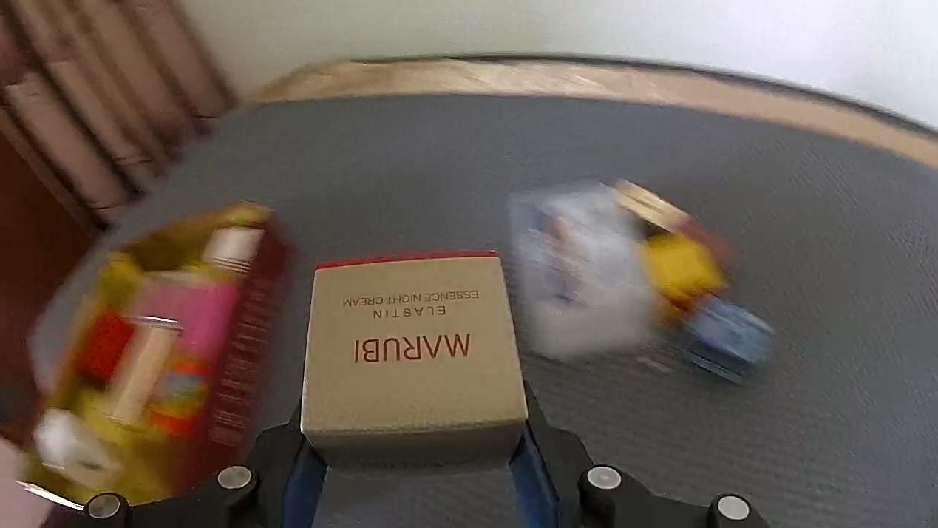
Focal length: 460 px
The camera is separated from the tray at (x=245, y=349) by 279 millimeters.
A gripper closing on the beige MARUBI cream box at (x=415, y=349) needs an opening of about 45 millimeters.
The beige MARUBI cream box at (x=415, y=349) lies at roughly 94 millimeters from the camera.
